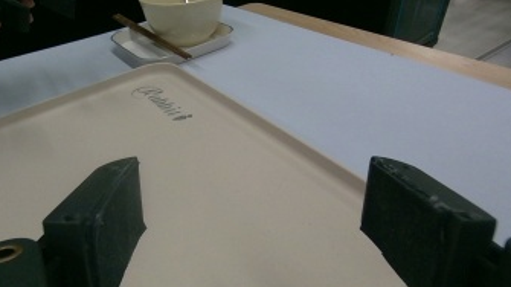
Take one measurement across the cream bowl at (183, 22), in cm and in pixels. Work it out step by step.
True size ≈ 10.2 cm
Edges: (145, 16), (220, 16)
Apparent size = 220 - 145 = 75 px
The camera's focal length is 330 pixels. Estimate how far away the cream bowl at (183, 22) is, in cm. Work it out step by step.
Distance from the camera = focal length × true size / apparent size = 330 × 10.2 / 75 = 44.9 cm
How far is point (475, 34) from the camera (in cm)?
228.0
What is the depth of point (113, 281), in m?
0.077
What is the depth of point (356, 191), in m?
0.238
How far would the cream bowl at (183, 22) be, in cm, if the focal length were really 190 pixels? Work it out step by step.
Distance from the camera = focal length × true size / apparent size = 190 × 10.2 / 75 = 25.8 cm
